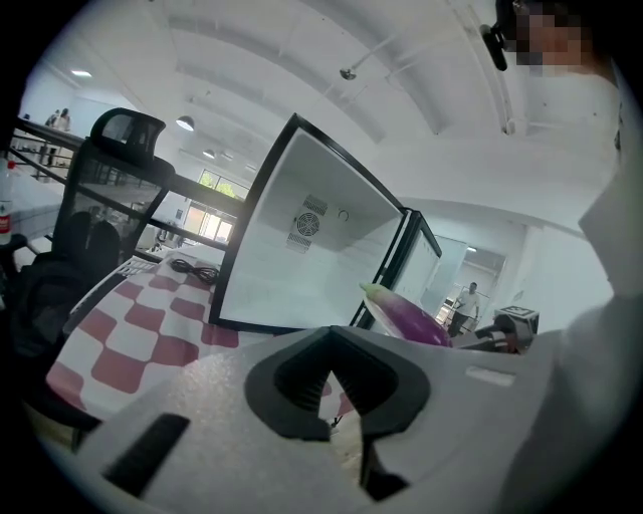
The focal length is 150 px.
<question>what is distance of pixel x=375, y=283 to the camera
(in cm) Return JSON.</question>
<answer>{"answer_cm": 46.4}</answer>
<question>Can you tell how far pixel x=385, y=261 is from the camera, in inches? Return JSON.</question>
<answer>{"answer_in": 17.9}</answer>
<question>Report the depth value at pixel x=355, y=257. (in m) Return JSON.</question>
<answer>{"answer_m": 0.553}</answer>
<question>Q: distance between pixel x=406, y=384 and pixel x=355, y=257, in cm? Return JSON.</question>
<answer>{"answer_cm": 51.6}</answer>
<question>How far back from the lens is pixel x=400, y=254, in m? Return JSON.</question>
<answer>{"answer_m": 0.428}</answer>
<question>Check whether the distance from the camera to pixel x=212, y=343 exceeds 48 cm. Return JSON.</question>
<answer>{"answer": false}</answer>
